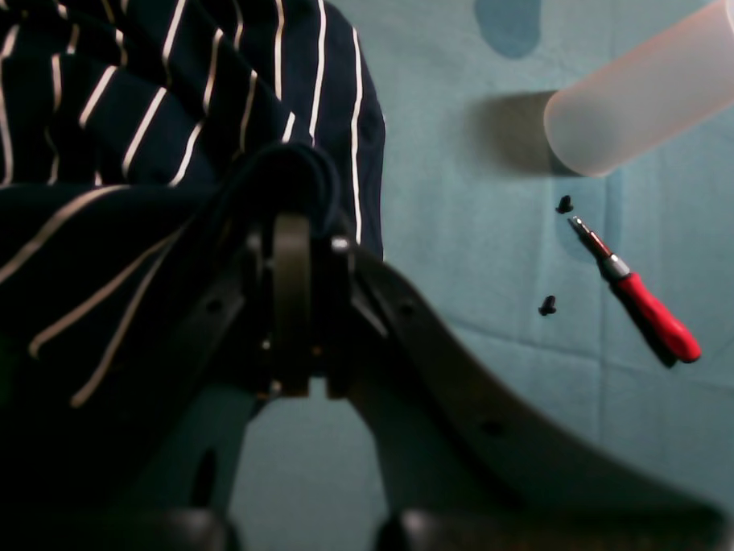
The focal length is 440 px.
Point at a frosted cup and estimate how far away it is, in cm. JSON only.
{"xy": [661, 83], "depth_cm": 29.6}
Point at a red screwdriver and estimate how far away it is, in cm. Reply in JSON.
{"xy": [639, 293], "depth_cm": 35.8}
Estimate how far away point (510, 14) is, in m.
0.394
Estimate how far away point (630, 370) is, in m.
0.351
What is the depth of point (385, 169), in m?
0.321
